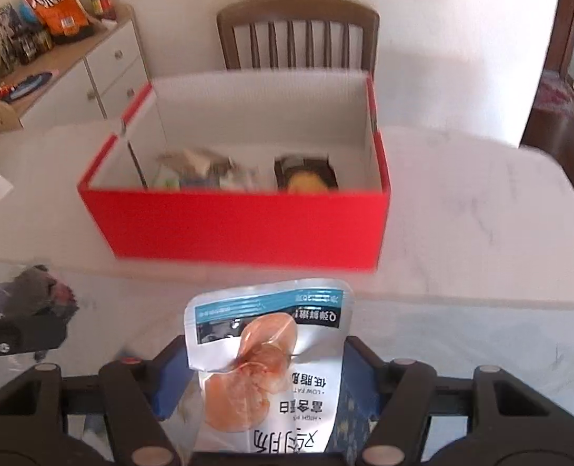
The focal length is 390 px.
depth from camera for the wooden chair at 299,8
964 mm.
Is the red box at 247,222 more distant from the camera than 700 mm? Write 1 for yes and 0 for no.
0
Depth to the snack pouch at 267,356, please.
137 mm.
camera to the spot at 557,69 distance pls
2332 mm.
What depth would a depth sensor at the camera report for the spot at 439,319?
339 mm.
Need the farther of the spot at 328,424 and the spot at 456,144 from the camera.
The spot at 456,144.
